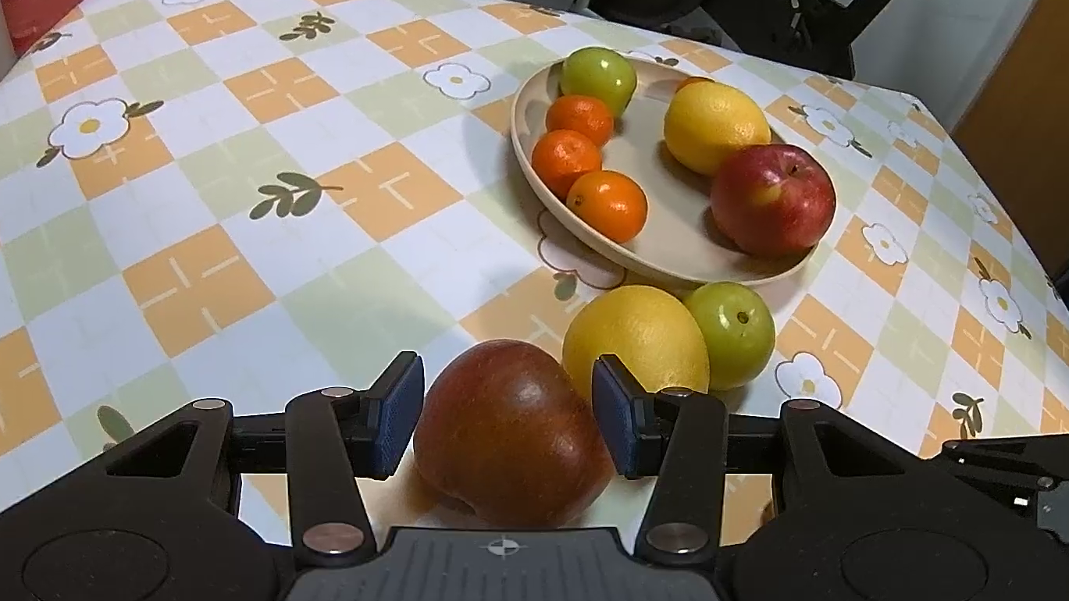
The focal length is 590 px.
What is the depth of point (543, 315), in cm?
26.5
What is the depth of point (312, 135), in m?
0.32
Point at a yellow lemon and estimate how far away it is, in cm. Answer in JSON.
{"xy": [716, 127], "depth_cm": 31.6}
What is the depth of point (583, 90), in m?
0.35
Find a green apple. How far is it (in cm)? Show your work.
Location: (599, 78)
Endpoints: (564, 60), (632, 94)
Span in the image = √((632 − 564)² + (94 − 60)²) = 76 px
Real span ≈ 4.7 cm
Depth = focal length × real span ÷ span in the image = 590 × 4.7 ÷ 76 = 36.5 cm
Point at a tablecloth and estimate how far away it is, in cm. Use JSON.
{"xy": [220, 186], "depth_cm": 27.6}
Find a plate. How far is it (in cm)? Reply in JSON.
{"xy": [673, 248], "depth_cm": 30.6}
